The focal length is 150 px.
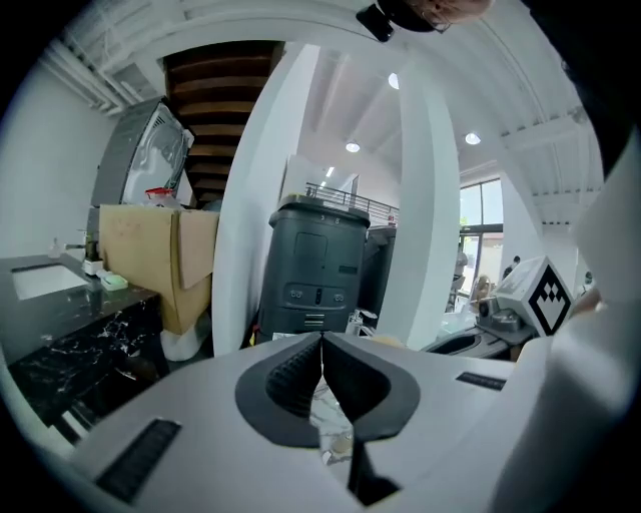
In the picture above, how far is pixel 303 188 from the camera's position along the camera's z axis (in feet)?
5.662

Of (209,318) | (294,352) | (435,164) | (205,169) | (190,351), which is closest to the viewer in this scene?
(294,352)

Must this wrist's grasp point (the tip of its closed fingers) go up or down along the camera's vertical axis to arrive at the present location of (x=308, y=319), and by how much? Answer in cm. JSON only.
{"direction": "down", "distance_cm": 26.5}

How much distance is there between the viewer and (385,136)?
2996 millimetres

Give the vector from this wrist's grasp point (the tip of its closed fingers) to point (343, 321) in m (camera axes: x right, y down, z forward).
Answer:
(0.124, 0.303, 0.705)

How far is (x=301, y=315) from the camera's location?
748mm

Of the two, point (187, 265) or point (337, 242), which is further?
point (337, 242)

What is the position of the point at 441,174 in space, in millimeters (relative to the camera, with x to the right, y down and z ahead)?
(535, -369, 510)

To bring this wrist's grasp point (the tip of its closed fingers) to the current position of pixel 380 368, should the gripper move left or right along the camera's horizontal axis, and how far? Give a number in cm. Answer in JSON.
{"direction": "right", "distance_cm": 2.0}

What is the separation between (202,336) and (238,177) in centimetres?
106.1

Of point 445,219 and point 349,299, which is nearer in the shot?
point 445,219

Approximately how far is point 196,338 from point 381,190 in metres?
4.430

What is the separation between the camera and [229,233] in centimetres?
59.2

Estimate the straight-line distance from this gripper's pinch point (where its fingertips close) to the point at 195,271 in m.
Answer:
0.576

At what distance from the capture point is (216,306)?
1.982 feet

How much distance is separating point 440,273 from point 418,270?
101 mm

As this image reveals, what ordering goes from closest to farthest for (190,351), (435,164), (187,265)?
1. (187,265)
2. (435,164)
3. (190,351)

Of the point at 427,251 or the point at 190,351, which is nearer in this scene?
the point at 427,251

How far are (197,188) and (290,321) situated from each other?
8.207ft

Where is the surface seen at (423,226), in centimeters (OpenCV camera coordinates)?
(44.0, -13.4, 56.4)

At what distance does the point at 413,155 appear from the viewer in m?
0.627

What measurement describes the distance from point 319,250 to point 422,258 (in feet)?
1.530

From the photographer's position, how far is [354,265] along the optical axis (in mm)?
815

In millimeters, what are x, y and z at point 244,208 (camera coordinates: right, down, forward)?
(-348, -231, 645)

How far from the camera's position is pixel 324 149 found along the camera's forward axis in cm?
338.5

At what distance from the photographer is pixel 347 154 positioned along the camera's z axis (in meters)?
3.458

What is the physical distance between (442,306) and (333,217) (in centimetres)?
67.4
